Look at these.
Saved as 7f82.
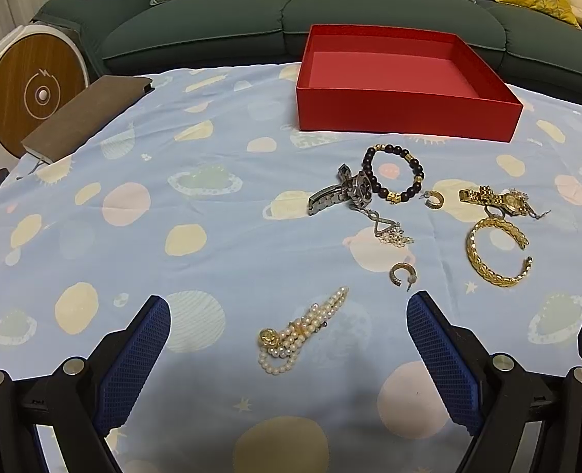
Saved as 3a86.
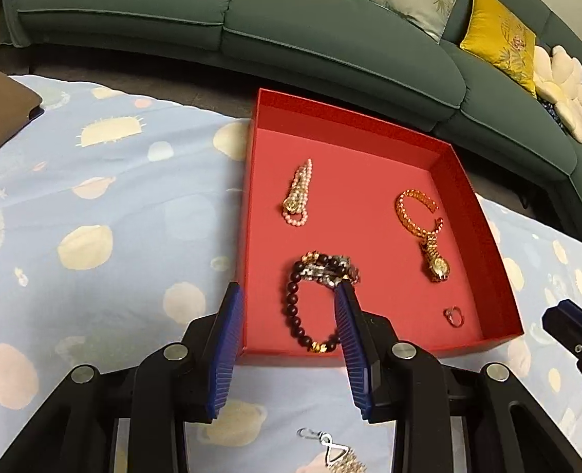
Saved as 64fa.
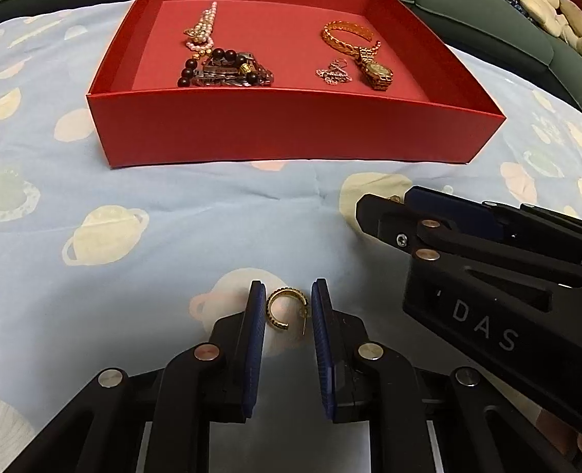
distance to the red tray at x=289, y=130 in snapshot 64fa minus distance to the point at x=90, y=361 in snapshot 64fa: 4.6 cm
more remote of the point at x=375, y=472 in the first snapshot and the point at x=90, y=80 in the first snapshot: the point at x=90, y=80 in the first snapshot
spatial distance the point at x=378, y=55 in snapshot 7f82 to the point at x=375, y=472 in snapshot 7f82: 51.5 cm
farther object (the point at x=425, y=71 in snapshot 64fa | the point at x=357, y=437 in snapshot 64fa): the point at x=425, y=71 in snapshot 64fa
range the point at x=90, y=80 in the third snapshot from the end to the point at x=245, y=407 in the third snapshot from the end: 131.5 cm
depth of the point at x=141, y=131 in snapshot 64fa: 13.1 cm
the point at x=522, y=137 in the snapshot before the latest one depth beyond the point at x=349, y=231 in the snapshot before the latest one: 54.1 cm
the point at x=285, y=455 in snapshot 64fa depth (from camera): 10.5 cm
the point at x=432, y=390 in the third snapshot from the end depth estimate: 15.7 cm
